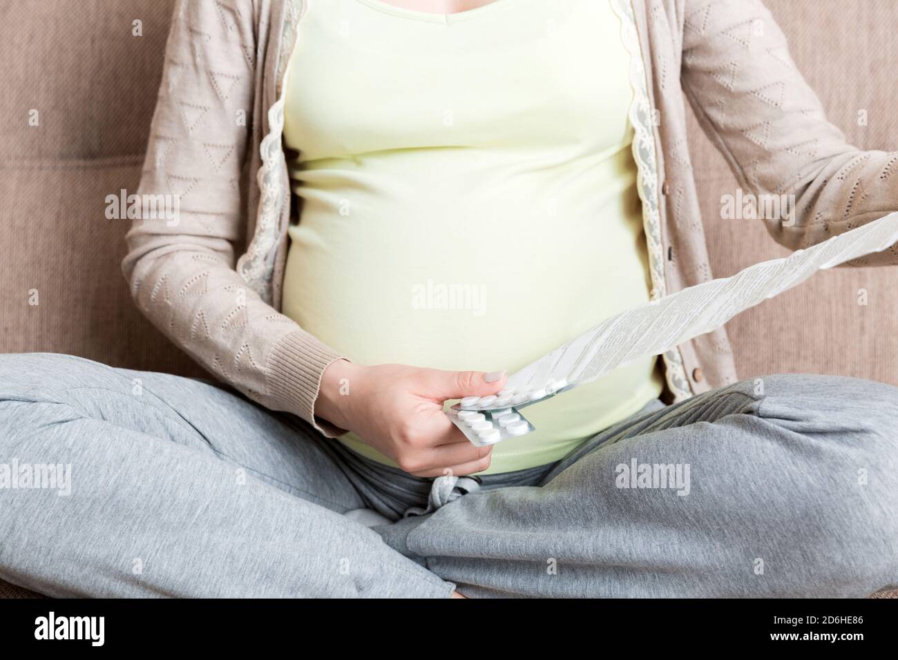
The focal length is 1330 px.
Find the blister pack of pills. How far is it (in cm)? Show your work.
Position in the image: (515, 396)
Endpoints: (459, 408), (572, 385)
Apparent span = sqrt((572 - 459)**2 + (408 - 385)**2) = 115 px
Actual span ~ 8.3 cm
Distance = focal length * actual span / apparent span = 1330 * 8.3 / 115 = 96.0 cm
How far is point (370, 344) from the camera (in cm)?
117.1
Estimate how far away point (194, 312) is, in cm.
120.4
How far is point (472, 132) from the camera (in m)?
1.18
